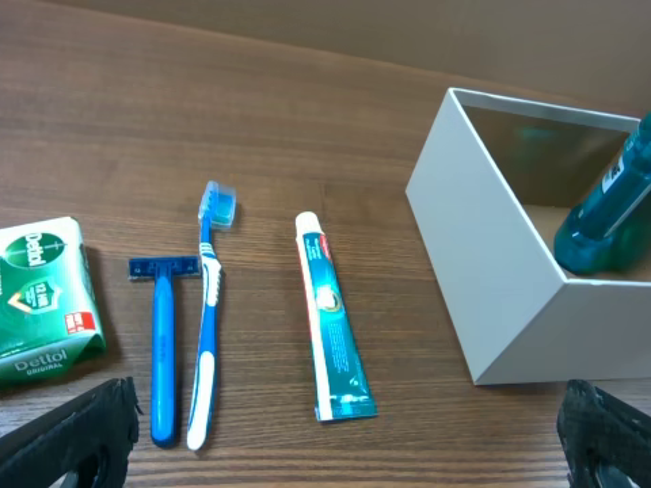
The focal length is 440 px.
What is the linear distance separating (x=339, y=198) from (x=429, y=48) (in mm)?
339

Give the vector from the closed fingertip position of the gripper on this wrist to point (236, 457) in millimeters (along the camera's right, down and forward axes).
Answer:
(-48, 70, 120)

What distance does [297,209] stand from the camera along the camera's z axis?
1.144ft

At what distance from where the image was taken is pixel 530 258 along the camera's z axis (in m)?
0.217

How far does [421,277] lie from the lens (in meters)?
0.322

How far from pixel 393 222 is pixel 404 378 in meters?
0.140

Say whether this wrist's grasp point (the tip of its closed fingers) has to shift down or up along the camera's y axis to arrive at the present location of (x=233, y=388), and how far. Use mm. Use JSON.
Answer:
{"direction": "down", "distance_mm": 43}

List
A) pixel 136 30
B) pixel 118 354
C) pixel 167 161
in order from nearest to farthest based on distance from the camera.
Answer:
1. pixel 118 354
2. pixel 167 161
3. pixel 136 30

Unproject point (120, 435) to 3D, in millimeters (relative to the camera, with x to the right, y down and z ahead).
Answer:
(-42, 39, 91)

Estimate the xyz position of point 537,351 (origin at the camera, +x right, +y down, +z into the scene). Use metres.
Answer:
(0.122, 0.062, 0.245)

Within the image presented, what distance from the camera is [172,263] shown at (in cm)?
28.0

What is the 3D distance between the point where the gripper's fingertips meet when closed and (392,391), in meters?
0.171

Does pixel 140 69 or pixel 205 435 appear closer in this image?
pixel 205 435

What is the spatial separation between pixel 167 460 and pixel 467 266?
0.199m

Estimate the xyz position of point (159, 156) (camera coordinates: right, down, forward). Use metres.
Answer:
(-0.133, -0.071, 0.363)

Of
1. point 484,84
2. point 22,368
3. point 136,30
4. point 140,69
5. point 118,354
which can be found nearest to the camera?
point 22,368

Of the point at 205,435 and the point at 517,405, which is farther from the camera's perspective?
the point at 517,405

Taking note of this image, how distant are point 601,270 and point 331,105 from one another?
1.019 ft

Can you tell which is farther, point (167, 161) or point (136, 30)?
point (136, 30)

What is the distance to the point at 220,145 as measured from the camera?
389 millimetres

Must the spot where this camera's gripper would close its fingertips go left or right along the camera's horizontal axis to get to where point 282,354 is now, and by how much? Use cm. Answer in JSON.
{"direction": "left", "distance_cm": 2.9}

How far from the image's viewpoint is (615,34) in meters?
0.586

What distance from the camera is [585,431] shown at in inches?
3.21

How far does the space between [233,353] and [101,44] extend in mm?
395

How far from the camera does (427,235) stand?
34.0cm

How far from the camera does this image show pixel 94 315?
0.230 meters

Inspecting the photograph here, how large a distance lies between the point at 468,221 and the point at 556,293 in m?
0.087
